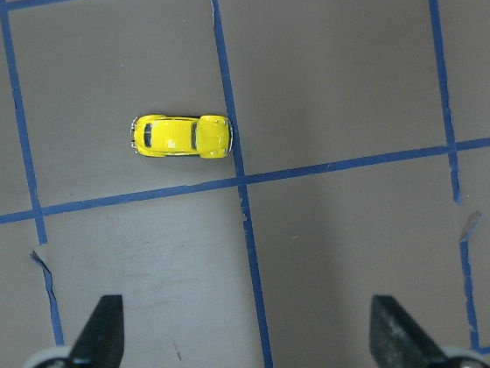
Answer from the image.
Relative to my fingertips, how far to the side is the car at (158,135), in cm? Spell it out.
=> Left by seven centimetres
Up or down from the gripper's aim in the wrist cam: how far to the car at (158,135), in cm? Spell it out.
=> Up by five centimetres
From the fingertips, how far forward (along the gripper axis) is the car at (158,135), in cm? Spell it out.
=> Twenty-eight centimetres
